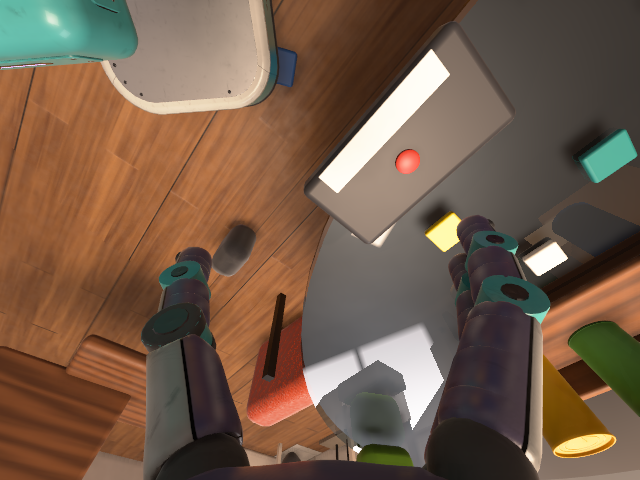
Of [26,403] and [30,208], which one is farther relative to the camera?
[30,208]

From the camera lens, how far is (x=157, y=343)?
7.0 cm

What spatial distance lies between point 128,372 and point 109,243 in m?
0.643

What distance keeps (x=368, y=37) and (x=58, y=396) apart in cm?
154.7

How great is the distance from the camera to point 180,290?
0.089 metres

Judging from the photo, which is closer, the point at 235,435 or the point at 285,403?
the point at 235,435

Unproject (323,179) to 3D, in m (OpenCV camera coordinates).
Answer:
(0.003, -0.058, 0.239)

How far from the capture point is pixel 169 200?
1.086 metres

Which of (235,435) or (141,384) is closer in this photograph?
(235,435)

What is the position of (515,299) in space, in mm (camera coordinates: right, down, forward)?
(49, 15, 63)

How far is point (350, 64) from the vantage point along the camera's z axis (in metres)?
0.845

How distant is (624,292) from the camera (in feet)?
1.103

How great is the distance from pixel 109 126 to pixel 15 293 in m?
1.185

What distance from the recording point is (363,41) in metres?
0.813

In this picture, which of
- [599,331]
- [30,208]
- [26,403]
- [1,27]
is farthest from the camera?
[30,208]

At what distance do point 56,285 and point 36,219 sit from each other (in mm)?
405

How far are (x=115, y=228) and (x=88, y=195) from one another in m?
0.167

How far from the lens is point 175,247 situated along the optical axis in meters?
1.211

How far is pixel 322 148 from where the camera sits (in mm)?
984

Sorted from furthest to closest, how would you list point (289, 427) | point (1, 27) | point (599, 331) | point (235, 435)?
1. point (289, 427)
2. point (599, 331)
3. point (1, 27)
4. point (235, 435)

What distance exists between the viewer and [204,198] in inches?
42.67

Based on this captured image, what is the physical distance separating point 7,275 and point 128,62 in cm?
143.8

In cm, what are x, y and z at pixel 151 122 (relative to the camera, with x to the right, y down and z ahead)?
(-62.3, -43.4, 92.7)
